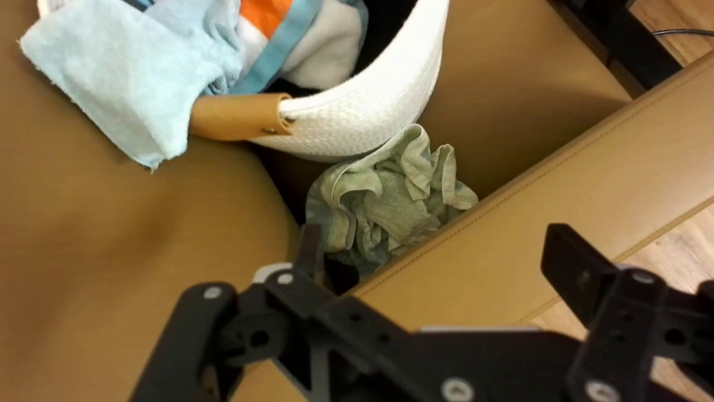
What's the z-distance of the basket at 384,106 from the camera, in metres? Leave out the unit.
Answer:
0.341
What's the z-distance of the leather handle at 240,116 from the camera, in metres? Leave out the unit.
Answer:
0.294
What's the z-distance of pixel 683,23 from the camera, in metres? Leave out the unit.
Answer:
1.056
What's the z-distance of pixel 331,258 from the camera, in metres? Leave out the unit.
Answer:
0.640
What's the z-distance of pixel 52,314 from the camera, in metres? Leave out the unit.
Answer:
0.274
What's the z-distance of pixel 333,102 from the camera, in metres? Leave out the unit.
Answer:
0.290
